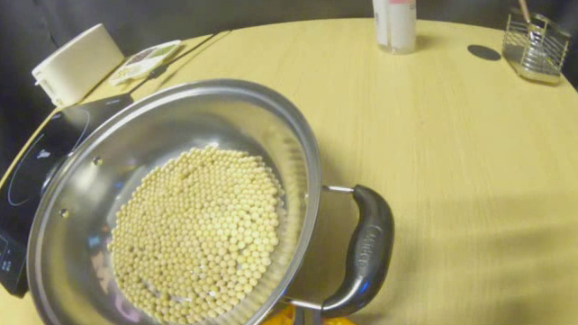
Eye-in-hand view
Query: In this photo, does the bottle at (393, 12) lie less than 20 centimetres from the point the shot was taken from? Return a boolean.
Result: False
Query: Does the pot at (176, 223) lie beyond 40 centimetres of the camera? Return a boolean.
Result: False
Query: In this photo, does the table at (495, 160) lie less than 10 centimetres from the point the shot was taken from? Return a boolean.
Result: False
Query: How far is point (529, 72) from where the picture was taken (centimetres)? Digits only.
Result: 27.5
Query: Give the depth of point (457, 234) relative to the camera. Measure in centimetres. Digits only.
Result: 18.8
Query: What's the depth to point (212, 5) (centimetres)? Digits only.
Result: 54.6
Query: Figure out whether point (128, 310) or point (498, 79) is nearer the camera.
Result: point (128, 310)
